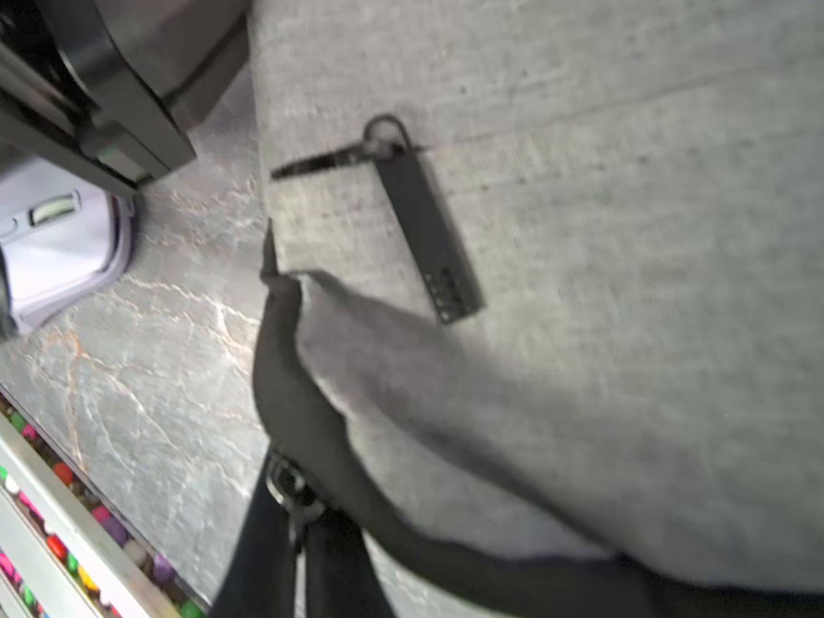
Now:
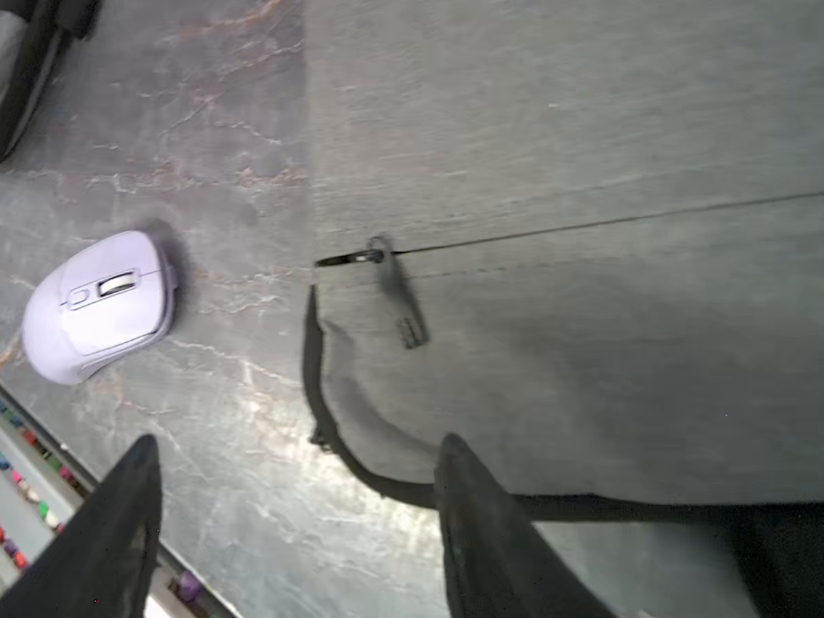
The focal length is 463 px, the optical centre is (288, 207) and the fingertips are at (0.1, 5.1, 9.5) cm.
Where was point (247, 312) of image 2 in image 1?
[219, 241]
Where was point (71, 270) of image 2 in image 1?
out of view
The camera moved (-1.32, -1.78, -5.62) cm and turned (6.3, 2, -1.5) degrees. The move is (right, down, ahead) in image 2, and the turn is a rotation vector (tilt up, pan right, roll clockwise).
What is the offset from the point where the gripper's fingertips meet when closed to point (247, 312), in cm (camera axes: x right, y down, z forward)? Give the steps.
Match in image 1: (219, 241)
Lens distortion: small
With the camera's turn undone = (219, 241) rotated by (-6.3, -2, 1.5) degrees = (200, 291)
Shift in x = 200 - 247 = -47 px
Pixels from centre = 200 - 288 = -88 px
Depth = (focal length · move right - pixels from centre · move ahead) / shift = (463 · (-1.32) - (-88) · (-5.62)) / (-47) = (-611.16 - 494.56) / (-47) = -1105.72 / (-47) = 23.5 cm
Right of the camera ≈ -2.0 cm
Down from the camera ≈ 5.0 cm
From the fingertips = (right, down, depth) - fingertips = (-2.0, 5.0, 23.5) - (0.1, 5.1, 9.5) = (-2.1, -0.1, 14.0) cm
Between the fingers? no
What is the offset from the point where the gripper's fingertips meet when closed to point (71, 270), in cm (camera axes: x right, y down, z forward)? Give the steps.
Match in image 1: out of view, so can't triangulate
Depth ≈ 24.9 cm
Right of the camera ≈ -11.6 cm
Down from the camera ≈ 3.1 cm
From the fingertips = (right, down, depth) - fingertips = (-11.6, 3.1, 24.9) - (0.1, 5.1, 9.5) = (-11.7, -2.0, 15.4) cm
Between the fingers? no
